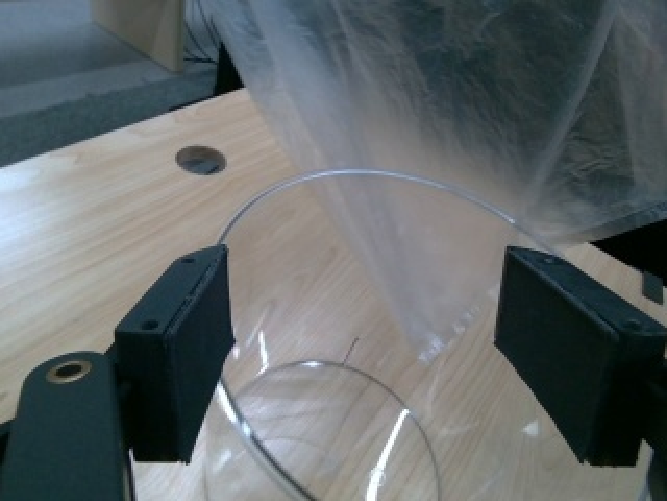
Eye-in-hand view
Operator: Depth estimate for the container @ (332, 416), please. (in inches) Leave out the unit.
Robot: 11.5
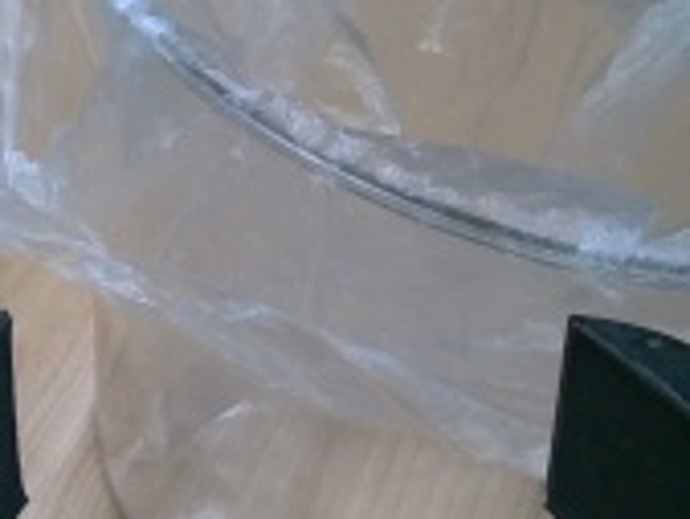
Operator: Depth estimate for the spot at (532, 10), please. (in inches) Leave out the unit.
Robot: 9.0
